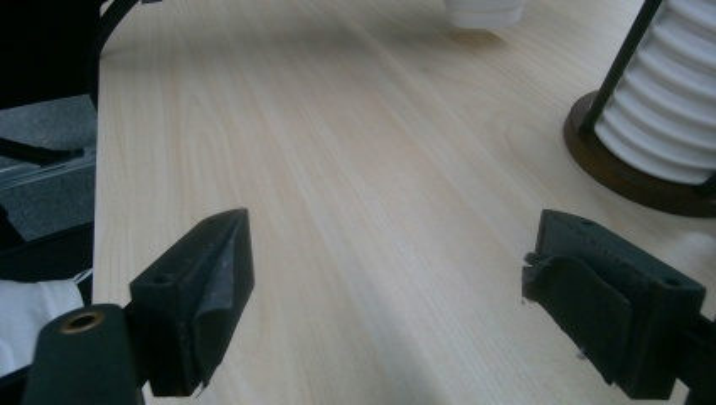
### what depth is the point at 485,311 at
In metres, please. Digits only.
0.160

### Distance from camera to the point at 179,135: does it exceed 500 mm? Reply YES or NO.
NO

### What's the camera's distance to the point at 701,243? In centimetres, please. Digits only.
18.1

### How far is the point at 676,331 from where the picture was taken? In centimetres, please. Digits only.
6.4

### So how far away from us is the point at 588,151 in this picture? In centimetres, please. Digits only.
21.0

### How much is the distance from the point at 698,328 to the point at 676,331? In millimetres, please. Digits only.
3

